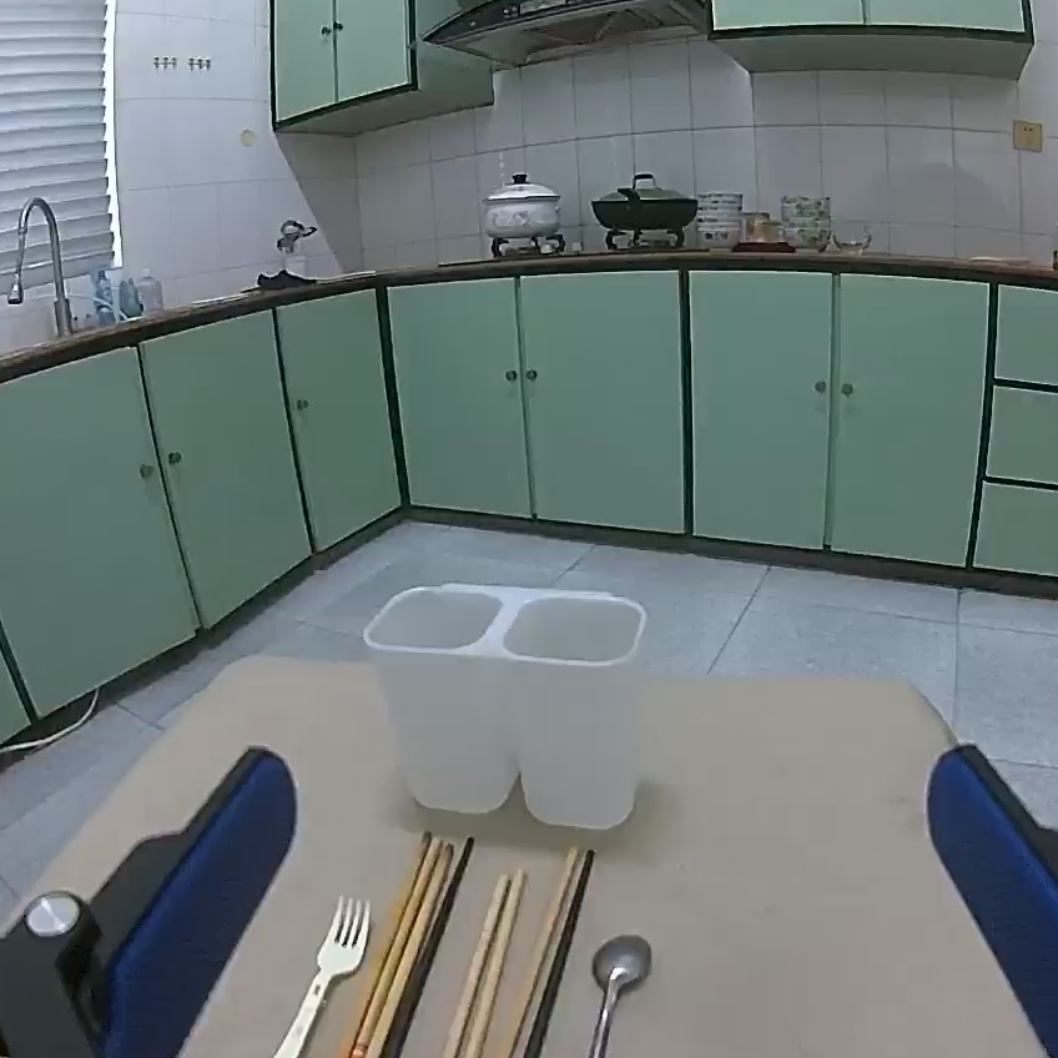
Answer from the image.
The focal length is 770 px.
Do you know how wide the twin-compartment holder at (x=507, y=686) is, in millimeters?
Roughly 142 millimeters.

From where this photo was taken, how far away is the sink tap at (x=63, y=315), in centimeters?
Roughly 154.7 centimeters.

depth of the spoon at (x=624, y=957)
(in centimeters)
Roughly 34.1 centimeters.

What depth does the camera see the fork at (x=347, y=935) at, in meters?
Roughly 0.353 meters.

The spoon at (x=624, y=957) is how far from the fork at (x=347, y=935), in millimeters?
Roughly 148 millimeters.

